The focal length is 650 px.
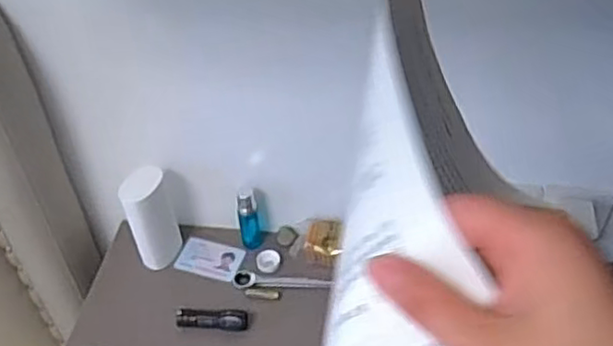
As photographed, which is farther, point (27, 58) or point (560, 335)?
point (27, 58)

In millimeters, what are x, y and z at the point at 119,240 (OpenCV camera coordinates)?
(-259, 93, 908)

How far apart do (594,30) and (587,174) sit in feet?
0.569

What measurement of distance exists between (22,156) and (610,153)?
2.307ft

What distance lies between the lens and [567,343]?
22.3 centimetres

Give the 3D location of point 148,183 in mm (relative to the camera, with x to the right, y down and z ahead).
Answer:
(-198, 13, 818)

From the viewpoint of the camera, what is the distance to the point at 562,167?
2.647 ft

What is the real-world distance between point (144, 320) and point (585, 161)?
57.8 cm

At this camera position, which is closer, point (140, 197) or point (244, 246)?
point (140, 197)

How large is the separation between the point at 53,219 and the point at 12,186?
79mm

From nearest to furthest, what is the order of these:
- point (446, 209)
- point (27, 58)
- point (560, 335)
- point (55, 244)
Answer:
point (560, 335) → point (446, 209) → point (27, 58) → point (55, 244)

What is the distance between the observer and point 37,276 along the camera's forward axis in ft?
3.039

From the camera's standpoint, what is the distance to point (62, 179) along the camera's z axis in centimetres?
87.1

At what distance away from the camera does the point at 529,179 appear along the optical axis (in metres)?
0.820

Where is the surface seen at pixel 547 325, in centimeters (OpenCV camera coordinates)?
(8.3, 5.2, 22.6)

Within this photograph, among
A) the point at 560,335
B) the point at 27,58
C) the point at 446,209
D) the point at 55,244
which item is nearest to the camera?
the point at 560,335

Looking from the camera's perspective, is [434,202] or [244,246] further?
[244,246]

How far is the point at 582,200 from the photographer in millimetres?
790

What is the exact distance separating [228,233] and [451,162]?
52.1 cm

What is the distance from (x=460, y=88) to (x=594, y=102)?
0.512 ft

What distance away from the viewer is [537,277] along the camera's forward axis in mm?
232

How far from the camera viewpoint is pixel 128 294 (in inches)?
33.36

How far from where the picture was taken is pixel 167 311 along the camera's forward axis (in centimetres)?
82.8
